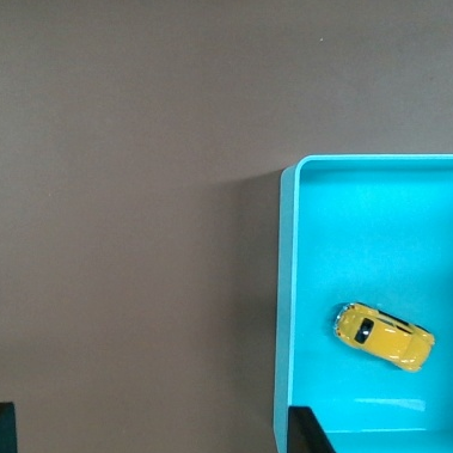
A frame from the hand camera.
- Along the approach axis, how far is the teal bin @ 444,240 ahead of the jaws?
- 33.1 centimetres
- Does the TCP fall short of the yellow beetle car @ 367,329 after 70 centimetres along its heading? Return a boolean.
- false
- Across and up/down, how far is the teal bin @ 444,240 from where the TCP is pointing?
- 29.1 centimetres right, 2.9 centimetres up
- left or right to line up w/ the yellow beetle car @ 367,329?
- right
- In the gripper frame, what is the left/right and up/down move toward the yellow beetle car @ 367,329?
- 20.2 centimetres right, 6.1 centimetres down
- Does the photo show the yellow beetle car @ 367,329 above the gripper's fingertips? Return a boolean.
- true
